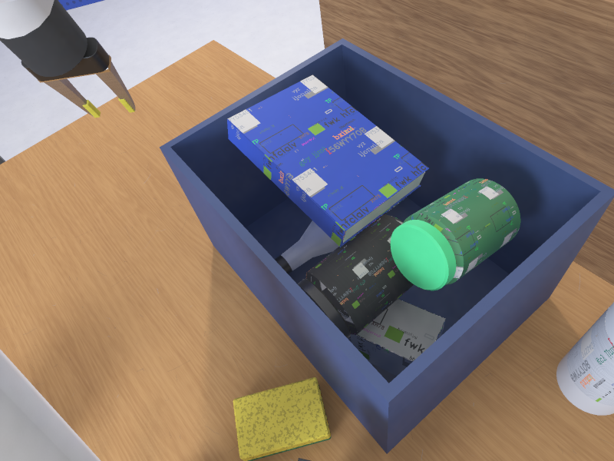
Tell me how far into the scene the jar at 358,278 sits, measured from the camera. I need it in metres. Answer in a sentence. The range from the camera to the jar at 358,278 is 0.48 m.
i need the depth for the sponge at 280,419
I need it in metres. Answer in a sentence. Relative to the camera, the sponge at 280,419 sits at a depth of 0.54 m.
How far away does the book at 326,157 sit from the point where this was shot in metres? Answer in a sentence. The scene depth at the book at 326,157 is 0.52 m.
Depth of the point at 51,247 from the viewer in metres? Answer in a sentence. The point at 51,247 appears at a camera distance of 0.78 m.
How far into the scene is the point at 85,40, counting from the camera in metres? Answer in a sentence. From the lens, the point at 85,40 is about 0.51 m away.
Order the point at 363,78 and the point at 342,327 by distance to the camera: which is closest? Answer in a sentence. Checking the point at 363,78 against the point at 342,327, the one with less depth is the point at 342,327.
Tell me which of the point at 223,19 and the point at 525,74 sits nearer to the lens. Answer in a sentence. For the point at 223,19 versus the point at 525,74, closer to the camera is the point at 525,74.
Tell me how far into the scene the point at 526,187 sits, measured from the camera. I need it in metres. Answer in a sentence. The distance between the lens and the point at 526,187 is 0.51 m.
